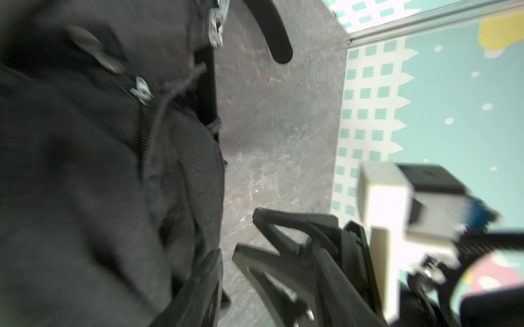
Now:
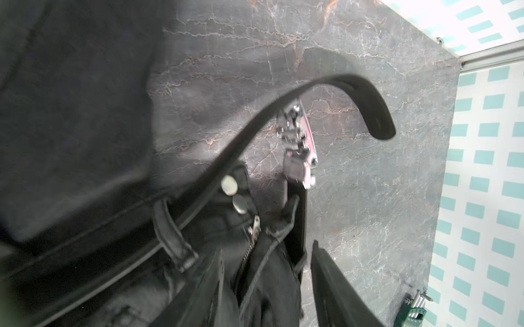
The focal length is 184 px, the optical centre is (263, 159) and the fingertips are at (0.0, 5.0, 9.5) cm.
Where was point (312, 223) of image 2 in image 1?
[233, 157]
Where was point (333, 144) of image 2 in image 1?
[250, 83]
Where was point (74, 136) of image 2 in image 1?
out of view
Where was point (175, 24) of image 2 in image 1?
out of view
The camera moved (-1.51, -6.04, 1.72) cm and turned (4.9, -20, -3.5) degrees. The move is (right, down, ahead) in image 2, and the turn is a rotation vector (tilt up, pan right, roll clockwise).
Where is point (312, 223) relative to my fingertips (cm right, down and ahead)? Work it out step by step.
Same point in image 1: (233, 157)
Lens distortion: small, but non-square pixels can throw off triangulation
Depth ≈ 24.6 cm
Right of the camera ≈ 6.6 cm
Down from the camera ≈ 8.0 cm
Offset = (right, down, depth) - fingertips = (6.6, 8.0, 24.6) - (0.0, 5.0, 9.5) = (6.6, 3.0, 15.1) cm
Between the fingers? no
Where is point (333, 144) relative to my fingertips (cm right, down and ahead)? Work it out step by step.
Same point in image 1: (250, 83)
Lens distortion: small, but non-square pixels can throw off triangulation
Depth ≈ 24.8 cm
Right of the camera = (x - centre x) * depth / focal length = (333 - 263) * 24.8 / 184 = 9.4 cm
Down from the camera = (y - centre y) * depth / focal length = (144 - 159) * 24.8 / 184 = -2.0 cm
Offset = (right, down, depth) - fingertips = (9.4, -2.0, 24.8) - (0.0, 5.0, 9.5) = (9.4, -7.0, 15.3) cm
Between the fingers? no
